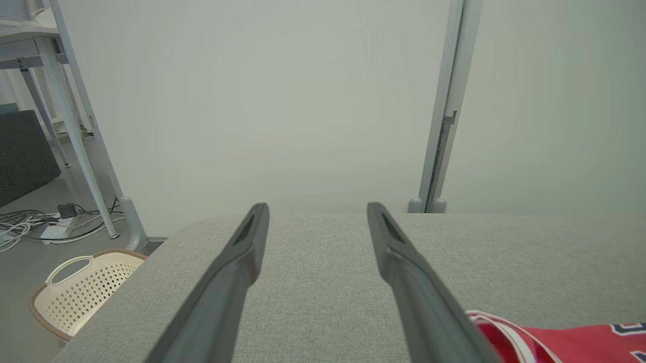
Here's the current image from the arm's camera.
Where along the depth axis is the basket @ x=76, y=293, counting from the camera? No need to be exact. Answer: 0.66 m.
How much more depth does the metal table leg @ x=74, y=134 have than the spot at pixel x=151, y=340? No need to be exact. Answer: 0.61 m.
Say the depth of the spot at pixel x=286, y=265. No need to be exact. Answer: 0.33 m.
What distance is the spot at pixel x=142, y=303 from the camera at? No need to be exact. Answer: 0.29 m.
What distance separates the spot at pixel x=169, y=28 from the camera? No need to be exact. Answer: 0.60 m.
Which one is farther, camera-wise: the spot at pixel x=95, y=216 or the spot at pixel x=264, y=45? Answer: The spot at pixel x=95, y=216.
